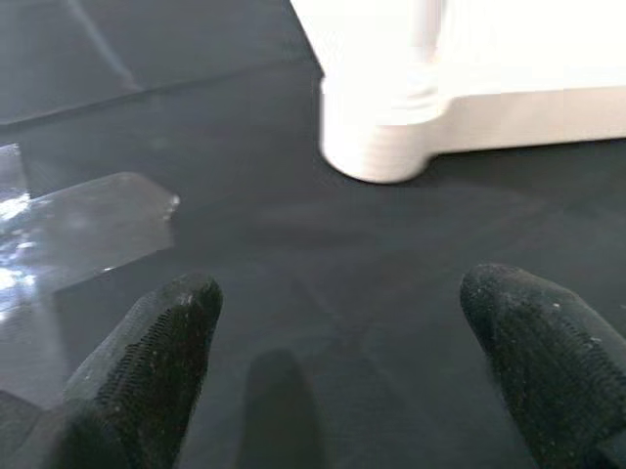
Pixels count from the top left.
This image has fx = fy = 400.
**Is the separation between pixel (591, 327) and the camera under 1.2 inches? Answer yes or no.**
No.

**Distance of pixel (395, 185) from the lens (inches)? Number only.**
7.7

**Seen from the camera, which is farther off, pixel (106, 298) or pixel (347, 203)?**
pixel (347, 203)

**Now determine: pixel (232, 438) or pixel (216, 116), which is farther from the camera?**
pixel (216, 116)

**Give the depth of pixel (188, 184) relative to the camera. Give it in inches. Number only.**
7.4

